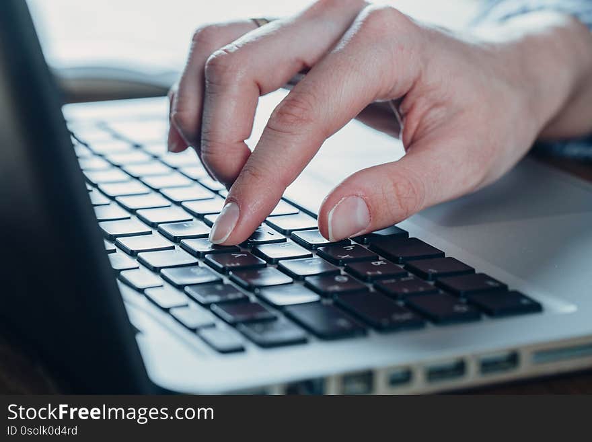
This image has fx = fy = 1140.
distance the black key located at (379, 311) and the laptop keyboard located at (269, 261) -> 0.054 m
